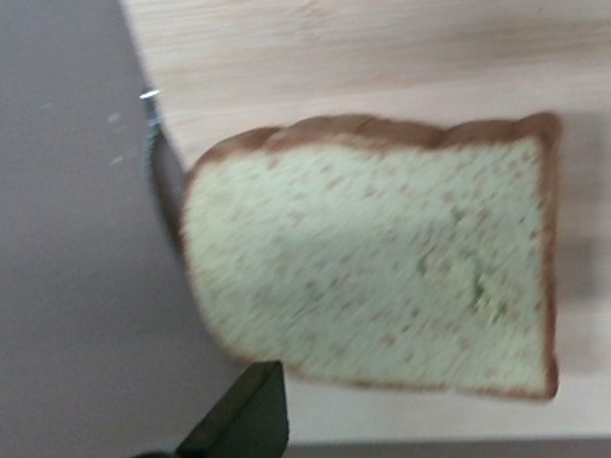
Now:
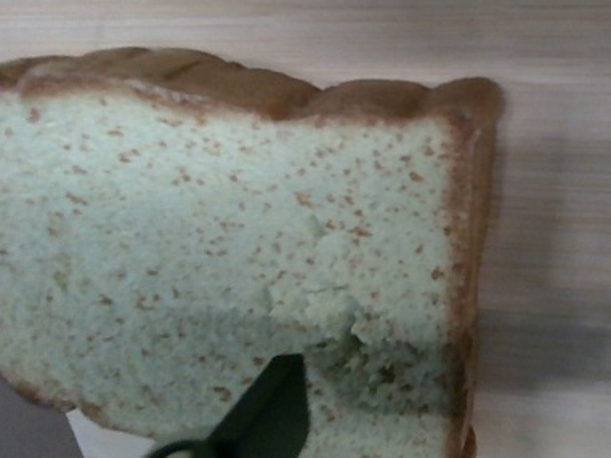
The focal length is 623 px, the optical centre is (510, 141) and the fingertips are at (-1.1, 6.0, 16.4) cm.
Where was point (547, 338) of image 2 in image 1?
[599, 275]
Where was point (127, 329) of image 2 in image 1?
[323, 302]
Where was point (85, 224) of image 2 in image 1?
[301, 232]
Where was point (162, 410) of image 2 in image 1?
[345, 360]
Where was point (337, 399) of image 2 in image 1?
[469, 332]
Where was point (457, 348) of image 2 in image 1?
[547, 283]
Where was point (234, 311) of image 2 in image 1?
[399, 279]
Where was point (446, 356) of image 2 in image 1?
[540, 290]
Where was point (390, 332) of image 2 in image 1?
[504, 278]
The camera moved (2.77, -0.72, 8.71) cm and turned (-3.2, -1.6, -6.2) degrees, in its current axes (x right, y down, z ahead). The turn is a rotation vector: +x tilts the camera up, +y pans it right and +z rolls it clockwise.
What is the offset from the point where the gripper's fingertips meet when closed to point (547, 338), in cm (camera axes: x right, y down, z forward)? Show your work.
Match in image 1: (599, 275)
Lens distortion: small
With the camera's turn undone = (599, 275) rotated by (3.2, 1.6, 6.2) degrees = (603, 249)
Shift in y = 249 - 338 = -89 px
Pixels from centre = 249 - 141 = 108 px
Depth = (focal length * move down - pixels from centre * move ahead) / shift = (623 * (-0.72) - 108 * 8.71) / (-89) = (-448.56 - 940.68) / (-89) = -1389.24 / (-89) = 15.6 cm
Right of the camera = (x - centre x) * depth / focal length = (547 - 510) * 15.6 / 623 = 0.9 cm
Down from the camera = (y - centre y) * depth / focal length = (338 - 141) * 15.6 / 623 = 4.9 cm
Offset = (right, down, depth) - fingertips = (0.9, 4.9, 15.6) - (-1.1, 6.0, 16.4) = (2.0, -1.1, -0.8) cm
Would closing now pinch that exact spot? maybe
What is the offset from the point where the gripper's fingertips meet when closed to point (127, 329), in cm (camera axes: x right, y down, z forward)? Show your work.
Match in image 1: (323, 302)
Lens distortion: small
With the camera's turn undone = (323, 302) rotated by (3.2, 1.6, 6.2) degrees = (330, 245)
Shift in x = 330 - 127 = 203 px
Pixels from centre = 330 - 510 = -180 px
Depth = (focal length * move right - pixels from centre * move ahead) / shift = (623 * 2.77 - (-180) * 8.71) / 203 = (1725.71 - (-1567.8)) / 203 = 3293.51 / 203 = 16.2 cm
Right of the camera = (x - centre x) * depth / focal length = (127 - 510) * 16.2 / 623 = -10.0 cm
Down from the camera = (y - centre y) * depth / focal length = (329 - 141) * 16.2 / 623 = 4.9 cm
Offset = (right, down, depth) - fingertips = (-10.0, 4.9, 16.2) - (-1.1, 6.0, 16.4) = (-8.9, -1.1, -0.2) cm
Would closing now pinch that exact spot? no
